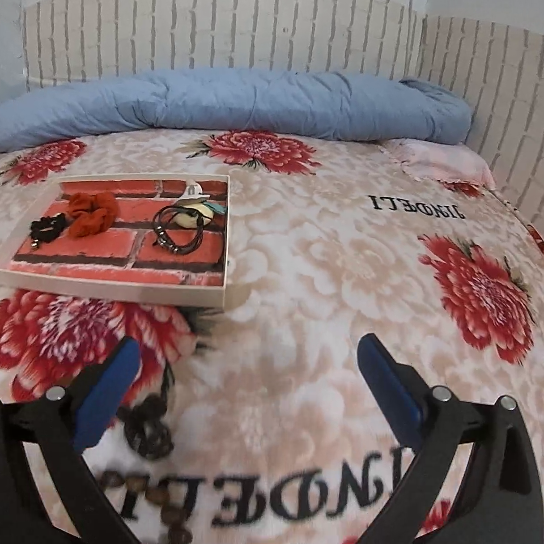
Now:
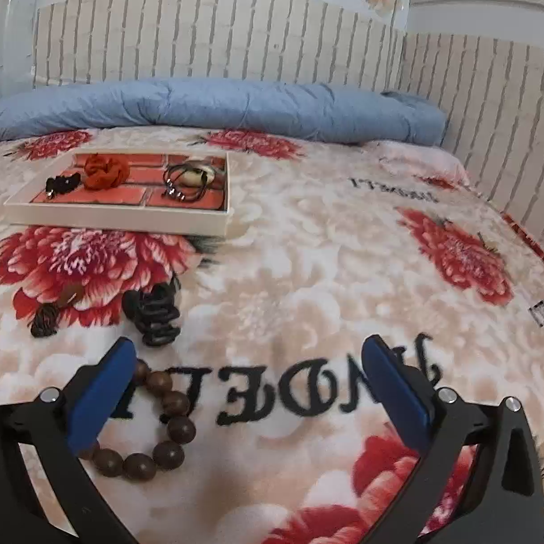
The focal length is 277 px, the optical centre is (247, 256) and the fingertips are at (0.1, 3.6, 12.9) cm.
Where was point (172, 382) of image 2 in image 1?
[169, 495]
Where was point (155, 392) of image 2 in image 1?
[155, 502]
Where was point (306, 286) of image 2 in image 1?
[310, 380]
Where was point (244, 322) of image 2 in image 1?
[241, 427]
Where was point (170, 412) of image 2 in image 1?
[170, 522]
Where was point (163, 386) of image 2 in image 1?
[162, 501]
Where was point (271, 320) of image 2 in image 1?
[268, 427]
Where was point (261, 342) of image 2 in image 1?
[256, 451]
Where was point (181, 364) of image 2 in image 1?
[177, 473]
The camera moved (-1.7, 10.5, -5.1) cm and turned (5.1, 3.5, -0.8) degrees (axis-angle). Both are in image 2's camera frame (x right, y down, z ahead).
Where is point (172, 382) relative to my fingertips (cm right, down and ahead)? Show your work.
Same point in image 1: (169, 495)
Lens distortion: too large to triangulate
Estimated depth ≈ 17.2 cm
Right of the camera ≈ -5.2 cm
Down from the camera ≈ 8.7 cm
Offset = (right, down, depth) − fingertips = (-5.2, 8.7, 17.2) − (0.1, 3.6, 12.9) = (-5.3, 5.1, 4.3) cm
Between the fingers? no
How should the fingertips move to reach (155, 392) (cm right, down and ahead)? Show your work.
Same point in image 1: (155, 502)
Lens distortion: too large to triangulate
Estimated depth ≈ 16.5 cm
Right of the camera ≈ -6.3 cm
Down from the camera ≈ 9.3 cm
Offset = (right, down, depth) − fingertips = (-6.3, 9.3, 16.5) − (0.1, 3.6, 12.9) = (-6.4, 5.7, 3.6) cm
Between the fingers? no
